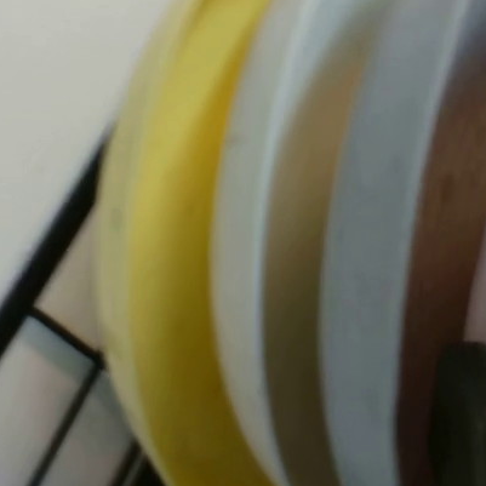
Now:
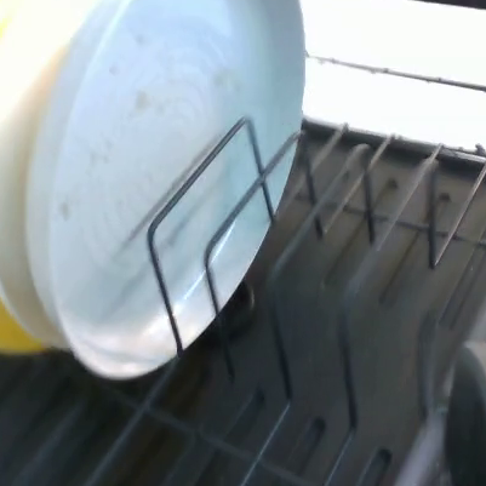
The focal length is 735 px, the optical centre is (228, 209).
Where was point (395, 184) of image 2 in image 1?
out of view
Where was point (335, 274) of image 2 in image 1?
out of view
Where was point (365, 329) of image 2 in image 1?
out of view
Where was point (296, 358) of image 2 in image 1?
out of view
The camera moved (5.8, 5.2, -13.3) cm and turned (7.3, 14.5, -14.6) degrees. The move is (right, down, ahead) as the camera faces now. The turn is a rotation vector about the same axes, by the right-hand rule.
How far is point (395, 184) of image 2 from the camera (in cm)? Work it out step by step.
In image 1: out of view, so can't triangulate
Estimated depth ≈ 46.8 cm
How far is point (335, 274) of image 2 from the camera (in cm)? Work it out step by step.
In image 1: out of view, so can't triangulate
Estimated depth ≈ 43.7 cm
